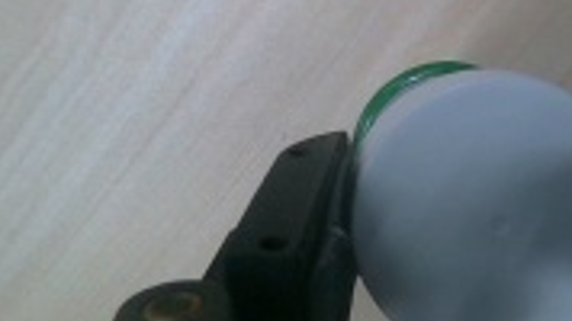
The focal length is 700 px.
[request] How far away does the spot at (207, 303) sit from the point where this was shot? Round it.
[reply] approx. 3 inches
[request] How far away does the spot at (242, 69) sit from the point where this was shot? Round it.
[reply] approx. 8 inches
[request] which is deeper the spot at (261, 104) or the spot at (339, 155)
[reply] the spot at (261, 104)
[request] In the actual world, the spot at (277, 133) is how far from the spot at (200, 78)? Round it.
[reply] approx. 1 inch
[request] Checking: how far is the spot at (200, 78) from my camera right now? Round it.
[reply] approx. 8 inches
[request] Please determine whether the spot at (477, 133) is closer to the camera than the spot at (277, 133). Write 1 for yes and 0 for no.
[reply] 1
